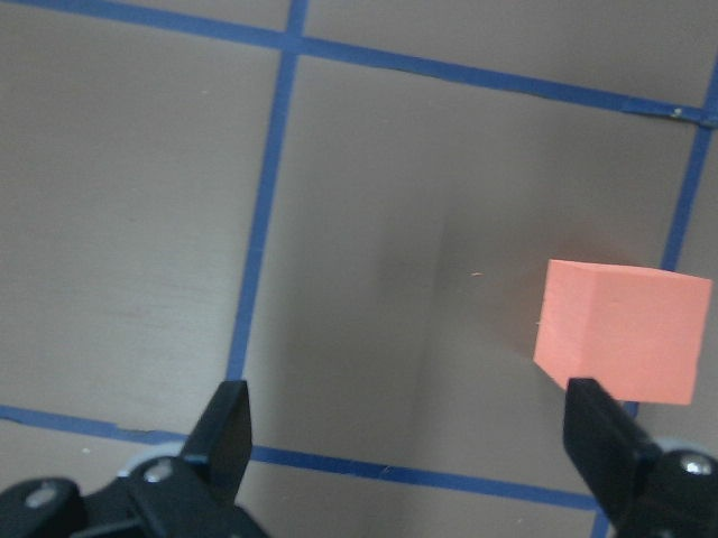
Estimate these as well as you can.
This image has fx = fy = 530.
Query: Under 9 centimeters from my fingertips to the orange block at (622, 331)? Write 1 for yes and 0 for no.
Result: 0
